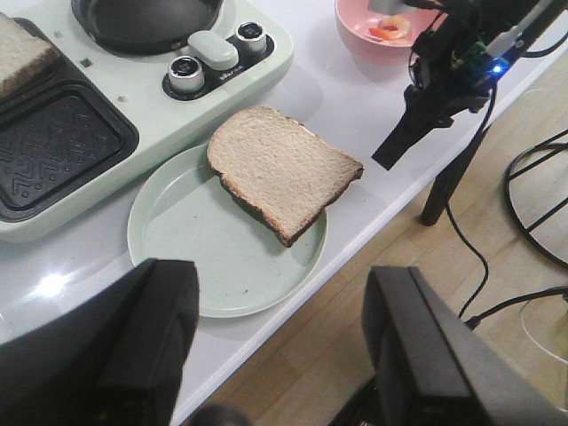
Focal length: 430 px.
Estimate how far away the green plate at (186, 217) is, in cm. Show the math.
Actual size ≈ 17.6 cm
Edges: (139, 193), (300, 284)
Size in pixels = √((300 − 139)² + (284 − 193)²) = 185 px
Depth = focal length × actual size / size in pixels = 430 × 17.6 / 185 = 40.9 cm
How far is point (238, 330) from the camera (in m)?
0.375
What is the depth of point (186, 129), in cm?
42.4
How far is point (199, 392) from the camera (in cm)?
35.1
